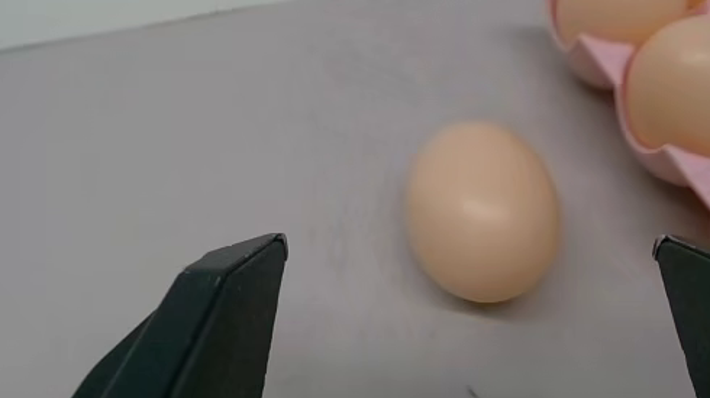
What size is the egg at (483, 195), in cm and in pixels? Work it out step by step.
Physical size ≈ 4.5 cm
Edges: (483, 122), (483, 301)
Size in pixels = 301 - 122 = 179 px
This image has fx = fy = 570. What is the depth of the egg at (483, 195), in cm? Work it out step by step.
Depth = focal length * physical size / size in pixels = 570 * 4.5 / 179 = 14.3 cm
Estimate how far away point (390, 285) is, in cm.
15.8
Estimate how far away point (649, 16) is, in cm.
16.2
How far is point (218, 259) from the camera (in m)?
0.082
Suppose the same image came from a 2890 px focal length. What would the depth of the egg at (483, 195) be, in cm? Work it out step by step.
Depth = focal length * physical size / size in pixels = 2890 * 4.5 / 179 = 72.7 cm
